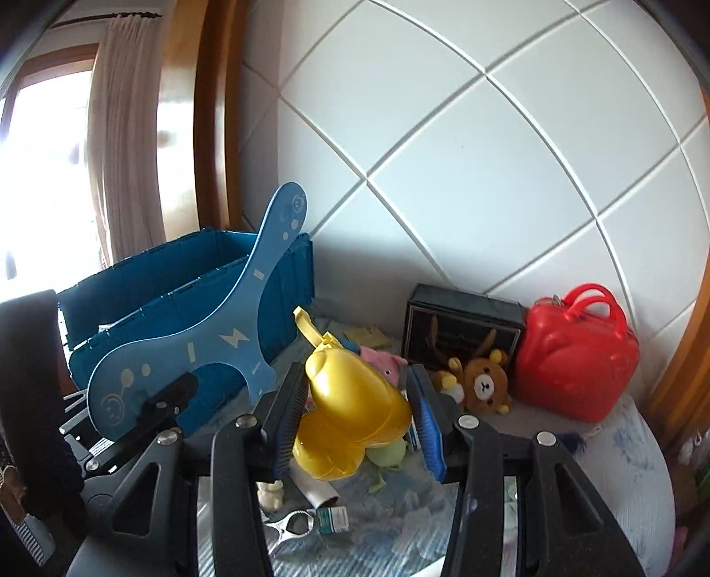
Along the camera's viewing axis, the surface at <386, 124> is 57.7 centimetres out.
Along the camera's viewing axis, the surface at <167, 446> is 5.7 centimetres out.
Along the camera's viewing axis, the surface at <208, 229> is 77.4 centimetres out.
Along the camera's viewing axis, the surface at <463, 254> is 63.7 centimetres out.
